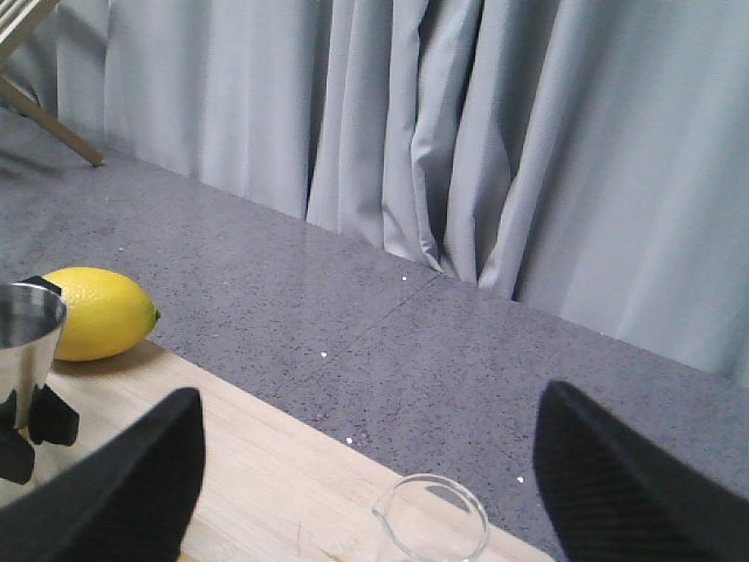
62 centimetres forward along the gripper axis — would that still leave it short of the lemon located at (100, 310)? Reply YES or NO. NO
Should the end effector go left or right so it's aligned with the lemon located at (100, 310)? Left
